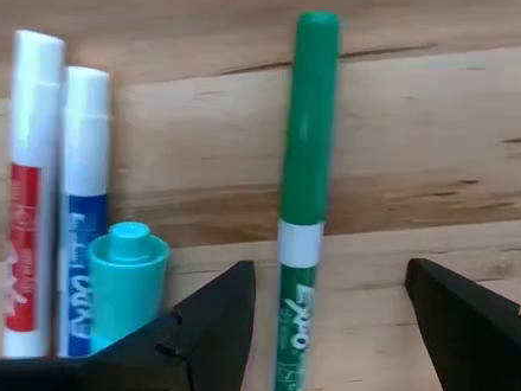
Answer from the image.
Left/right direction to push the blue-labelled marker @ (83, 197) to the green marker @ (308, 174): right.
In the image, the sideways direction away from the teal marker @ (130, 262) for the gripper is right.
If the robot picked up the red-labelled marker @ (33, 185), it would carry it to the green marker @ (308, 174) by moving it to the right in the frame.
The green marker @ (308, 174) is the target; the vertical direction the teal marker @ (130, 262) needs to travel in the image is up.
